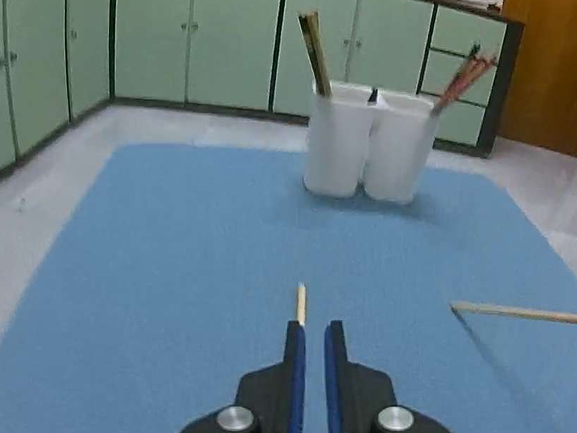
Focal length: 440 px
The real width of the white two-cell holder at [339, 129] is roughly 71 mm.
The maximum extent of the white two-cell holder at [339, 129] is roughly 142 mm.
